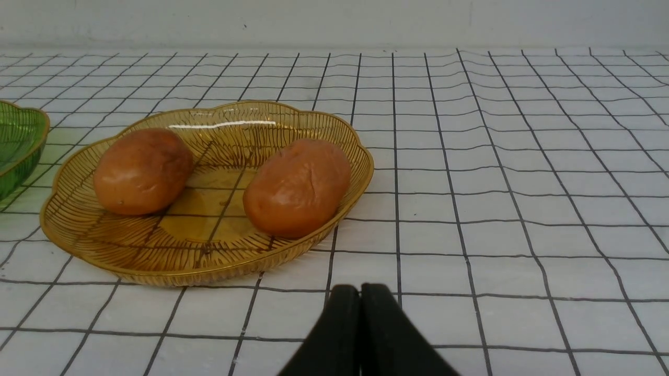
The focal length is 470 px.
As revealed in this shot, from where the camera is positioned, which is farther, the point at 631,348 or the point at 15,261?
the point at 15,261

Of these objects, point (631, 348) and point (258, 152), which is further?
point (258, 152)

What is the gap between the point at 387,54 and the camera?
0.70 meters

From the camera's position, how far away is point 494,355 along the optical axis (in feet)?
0.89

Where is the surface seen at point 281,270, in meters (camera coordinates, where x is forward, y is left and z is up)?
(0.332, 0.044, -0.052)

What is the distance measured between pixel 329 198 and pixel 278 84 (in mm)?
328

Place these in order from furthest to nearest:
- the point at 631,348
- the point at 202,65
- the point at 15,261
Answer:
1. the point at 202,65
2. the point at 15,261
3. the point at 631,348

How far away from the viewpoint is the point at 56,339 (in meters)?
0.29

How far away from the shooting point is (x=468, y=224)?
370mm

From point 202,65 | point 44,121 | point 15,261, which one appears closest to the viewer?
point 15,261

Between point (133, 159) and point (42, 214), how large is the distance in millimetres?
71

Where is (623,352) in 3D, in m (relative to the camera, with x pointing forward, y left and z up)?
(0.271, -0.159, -0.089)

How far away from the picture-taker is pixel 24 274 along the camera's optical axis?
338 mm

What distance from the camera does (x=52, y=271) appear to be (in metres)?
0.34

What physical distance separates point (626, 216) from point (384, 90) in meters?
0.32

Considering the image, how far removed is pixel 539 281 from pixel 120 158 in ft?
1.03

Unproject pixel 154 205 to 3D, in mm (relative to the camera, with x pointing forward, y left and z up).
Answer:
(370, 148, -7)

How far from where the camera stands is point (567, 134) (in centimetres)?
48.7

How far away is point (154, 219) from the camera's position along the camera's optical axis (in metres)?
0.39

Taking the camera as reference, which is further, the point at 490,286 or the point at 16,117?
the point at 16,117

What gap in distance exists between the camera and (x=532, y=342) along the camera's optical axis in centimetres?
27.9

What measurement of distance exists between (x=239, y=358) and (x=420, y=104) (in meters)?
0.38

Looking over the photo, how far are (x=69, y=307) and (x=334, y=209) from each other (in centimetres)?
18.7
